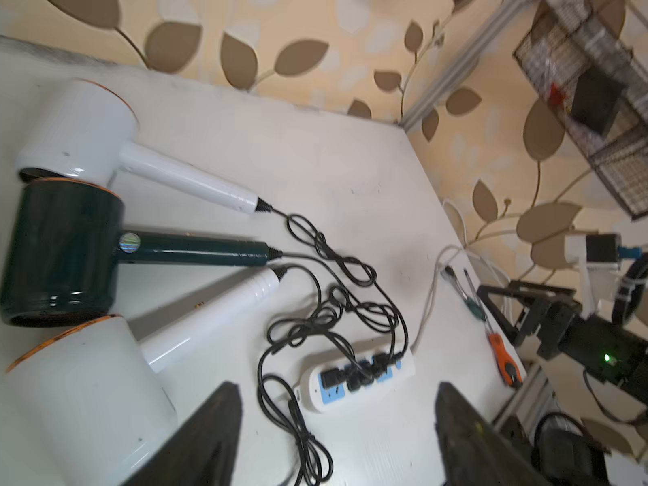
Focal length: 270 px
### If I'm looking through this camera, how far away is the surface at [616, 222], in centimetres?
52.6cm

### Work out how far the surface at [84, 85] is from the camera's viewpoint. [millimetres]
296mm

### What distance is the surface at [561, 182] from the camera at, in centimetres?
58.7cm

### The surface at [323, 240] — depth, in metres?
0.466m

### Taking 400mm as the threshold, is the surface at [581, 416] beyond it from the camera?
yes

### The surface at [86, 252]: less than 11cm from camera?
no

